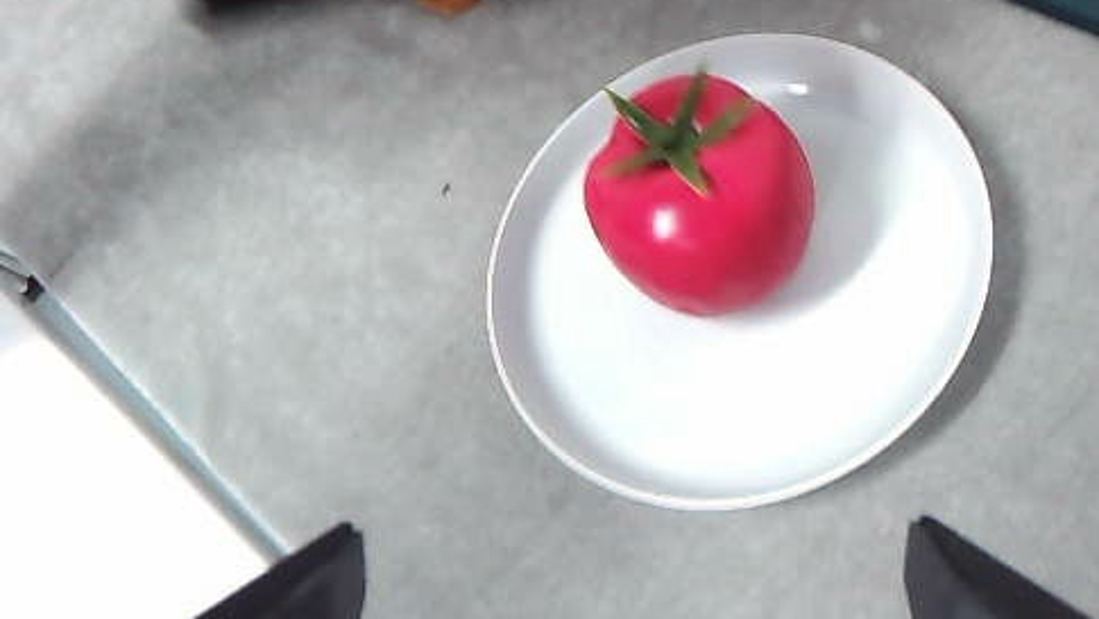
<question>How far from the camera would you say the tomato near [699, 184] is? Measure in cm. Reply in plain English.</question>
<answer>Measured from the camera, the tomato near [699, 184] is 32.7 centimetres away.</answer>
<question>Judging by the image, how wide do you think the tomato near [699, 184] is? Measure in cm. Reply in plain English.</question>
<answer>To grasp the tomato near [699, 184], the gripper must open about 7.8 centimetres.</answer>
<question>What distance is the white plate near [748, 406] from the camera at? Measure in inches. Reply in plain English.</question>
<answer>From where the picture was taken, the white plate near [748, 406] is about 14.1 inches away.</answer>
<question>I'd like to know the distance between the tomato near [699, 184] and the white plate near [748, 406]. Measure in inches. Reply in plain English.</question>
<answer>In the real scene, the tomato near [699, 184] and the white plate near [748, 406] are separated by 3.3 inches, point to point.</answer>
